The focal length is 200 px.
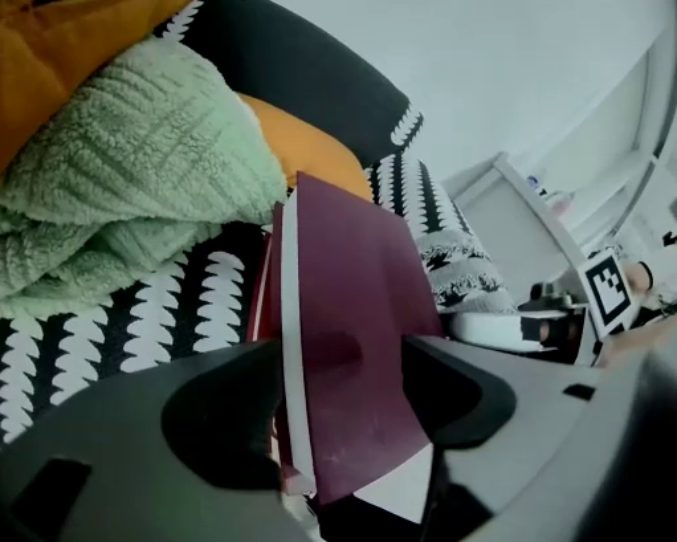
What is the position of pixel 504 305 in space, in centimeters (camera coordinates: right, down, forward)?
(24.5, 5.8, 24.7)

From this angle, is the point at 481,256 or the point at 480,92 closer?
the point at 481,256

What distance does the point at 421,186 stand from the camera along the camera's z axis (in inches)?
14.75

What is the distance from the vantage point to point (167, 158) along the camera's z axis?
0.096 meters

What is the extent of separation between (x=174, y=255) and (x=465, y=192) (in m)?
0.921

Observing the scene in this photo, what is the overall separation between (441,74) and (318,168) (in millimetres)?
458

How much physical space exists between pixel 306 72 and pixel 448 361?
1.515ft

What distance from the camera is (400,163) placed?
0.425 metres

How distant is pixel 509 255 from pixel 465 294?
50.6 cm

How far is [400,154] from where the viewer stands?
44.6cm

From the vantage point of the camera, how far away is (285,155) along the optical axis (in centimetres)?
25.9

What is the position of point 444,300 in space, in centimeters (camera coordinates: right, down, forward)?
(16.0, 4.7, 28.3)

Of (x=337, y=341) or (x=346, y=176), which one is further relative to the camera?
(x=346, y=176)

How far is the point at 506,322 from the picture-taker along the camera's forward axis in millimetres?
126

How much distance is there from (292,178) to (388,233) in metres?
0.176

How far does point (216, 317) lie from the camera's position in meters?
0.188

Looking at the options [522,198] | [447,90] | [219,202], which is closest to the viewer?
[219,202]

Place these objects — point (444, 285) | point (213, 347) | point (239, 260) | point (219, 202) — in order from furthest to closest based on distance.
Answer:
1. point (444, 285)
2. point (239, 260)
3. point (213, 347)
4. point (219, 202)

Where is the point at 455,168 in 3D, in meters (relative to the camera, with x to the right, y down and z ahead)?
(0.438, -0.372, 0.619)

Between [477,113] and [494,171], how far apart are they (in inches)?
10.40

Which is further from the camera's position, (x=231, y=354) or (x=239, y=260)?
(x=239, y=260)

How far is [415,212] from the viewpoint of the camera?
14.01 inches

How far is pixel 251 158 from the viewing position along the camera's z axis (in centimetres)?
15.0
